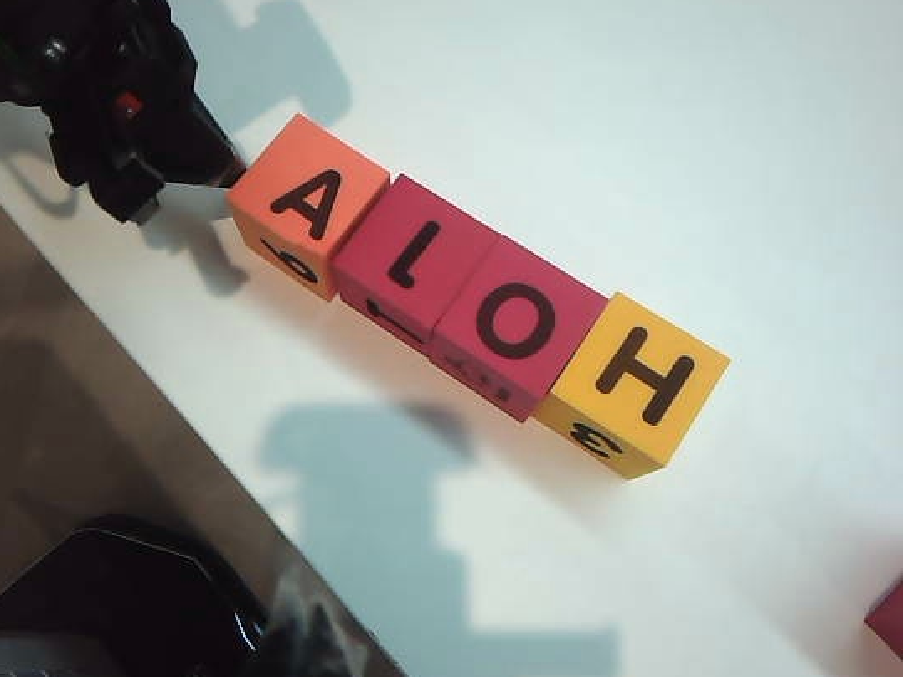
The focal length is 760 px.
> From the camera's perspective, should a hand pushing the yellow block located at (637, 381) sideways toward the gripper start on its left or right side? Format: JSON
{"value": "right"}
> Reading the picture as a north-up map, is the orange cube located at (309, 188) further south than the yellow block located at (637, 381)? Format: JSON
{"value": "no"}
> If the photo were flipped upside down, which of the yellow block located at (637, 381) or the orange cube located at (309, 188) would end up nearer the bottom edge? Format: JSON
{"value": "the orange cube"}
